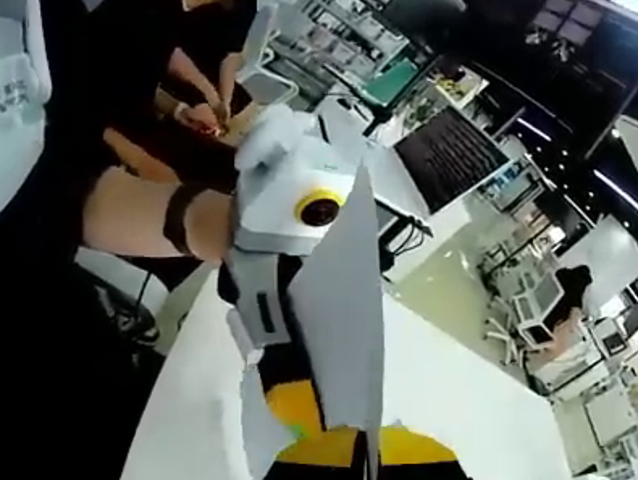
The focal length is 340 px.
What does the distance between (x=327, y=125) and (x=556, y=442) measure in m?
1.166

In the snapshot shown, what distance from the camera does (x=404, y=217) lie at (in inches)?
27.40

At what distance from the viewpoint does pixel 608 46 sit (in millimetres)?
401

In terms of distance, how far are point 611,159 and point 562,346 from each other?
9.925 ft

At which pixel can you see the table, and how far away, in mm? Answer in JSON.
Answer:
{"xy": [453, 400], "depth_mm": 584}

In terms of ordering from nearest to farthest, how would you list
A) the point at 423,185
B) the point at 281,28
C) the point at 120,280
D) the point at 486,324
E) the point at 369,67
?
the point at 120,280 → the point at 423,185 → the point at 486,324 → the point at 281,28 → the point at 369,67

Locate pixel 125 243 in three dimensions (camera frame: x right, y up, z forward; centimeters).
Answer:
(-19.6, 0.1, 30.3)

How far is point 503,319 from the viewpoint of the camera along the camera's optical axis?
343.3 cm

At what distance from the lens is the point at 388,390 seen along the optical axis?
504 mm

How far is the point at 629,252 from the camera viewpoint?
4.010 metres

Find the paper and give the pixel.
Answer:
[344,319]

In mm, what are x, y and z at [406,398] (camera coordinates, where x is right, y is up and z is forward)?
(142, -265, 511)

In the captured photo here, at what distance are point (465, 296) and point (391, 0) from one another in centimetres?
310.8

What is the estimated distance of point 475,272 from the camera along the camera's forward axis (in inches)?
165.10

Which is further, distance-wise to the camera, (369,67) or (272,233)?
(369,67)

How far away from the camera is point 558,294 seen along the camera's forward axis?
239.6 centimetres

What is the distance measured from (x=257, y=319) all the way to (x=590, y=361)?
3947mm

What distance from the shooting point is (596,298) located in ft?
14.299

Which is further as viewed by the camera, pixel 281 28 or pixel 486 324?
pixel 281 28
